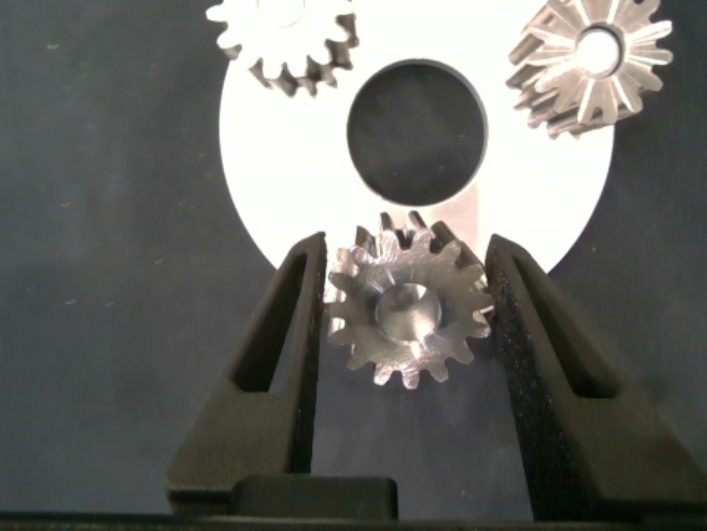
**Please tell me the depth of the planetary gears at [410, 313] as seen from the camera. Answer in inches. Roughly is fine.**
5

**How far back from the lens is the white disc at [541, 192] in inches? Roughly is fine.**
7

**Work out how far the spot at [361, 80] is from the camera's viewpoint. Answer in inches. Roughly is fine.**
6

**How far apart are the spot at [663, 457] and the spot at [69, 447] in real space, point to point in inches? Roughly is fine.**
8

